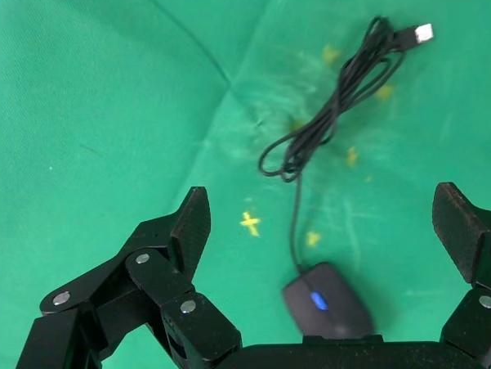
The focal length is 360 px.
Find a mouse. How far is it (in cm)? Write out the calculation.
Pixel: (330, 313)
Endpoints: (300, 328), (355, 291)
Span in the image = √((355 - 300)² + (328 - 291)²) = 66 px
Real span ≈ 5.8 cm
Distance = focal length × real span / span in the image = 360 × 5.8 / 66 = 31.6 cm
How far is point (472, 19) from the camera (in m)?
0.29
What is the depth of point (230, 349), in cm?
7.0
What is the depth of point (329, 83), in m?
0.28
